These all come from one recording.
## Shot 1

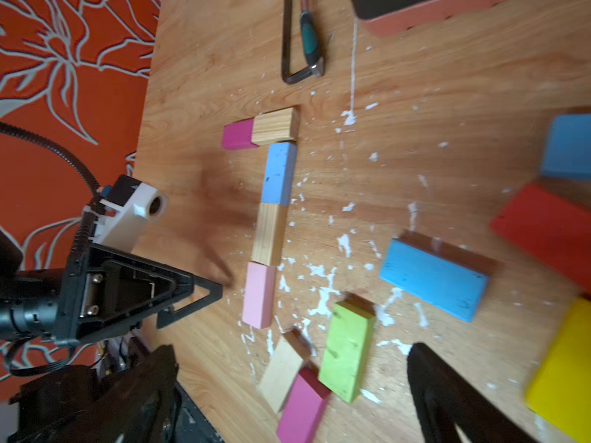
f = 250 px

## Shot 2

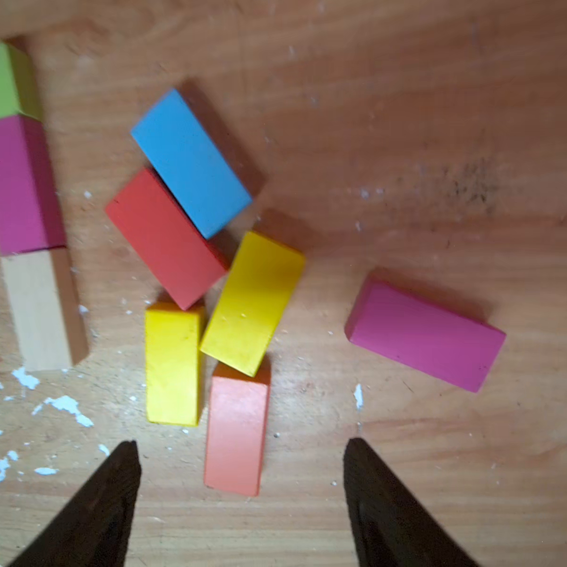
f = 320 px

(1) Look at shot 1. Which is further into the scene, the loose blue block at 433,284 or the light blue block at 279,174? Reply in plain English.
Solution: The light blue block, by depth.
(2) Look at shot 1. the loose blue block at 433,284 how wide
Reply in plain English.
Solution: My estimate is 2.8 cm.
